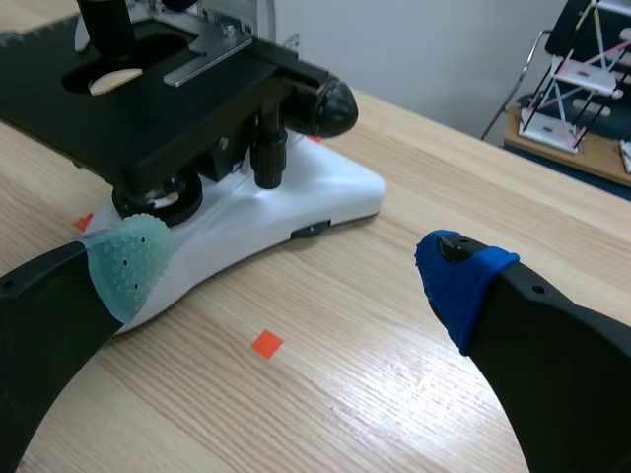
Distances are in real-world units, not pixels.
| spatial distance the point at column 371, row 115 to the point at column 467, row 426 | 40.3cm |
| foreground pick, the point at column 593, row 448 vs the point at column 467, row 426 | The point at column 593, row 448 |
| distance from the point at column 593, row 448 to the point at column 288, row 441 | 24.5cm |
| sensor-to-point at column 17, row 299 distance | 7.7cm |
